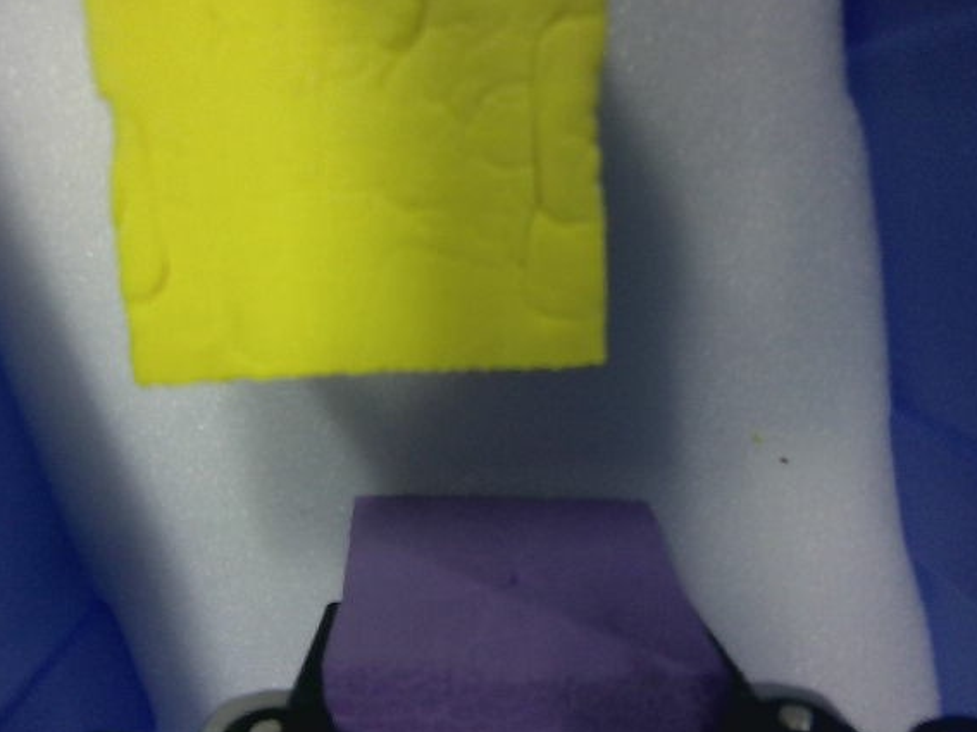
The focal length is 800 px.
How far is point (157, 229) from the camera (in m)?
0.094
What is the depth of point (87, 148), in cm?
15.3
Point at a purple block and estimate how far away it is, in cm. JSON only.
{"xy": [514, 629], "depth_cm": 11.9}
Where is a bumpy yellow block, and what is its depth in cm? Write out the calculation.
Pixel: (360, 157)
Edge pixels: (112, 163), (598, 163)
Apparent size = 598 − 112 = 486 px
Physical size ≈ 5.6 cm
Distance from the camera = focal length × physical size / apparent size = 800 × 5.6 / 486 = 9.2 cm
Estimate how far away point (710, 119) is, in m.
0.151
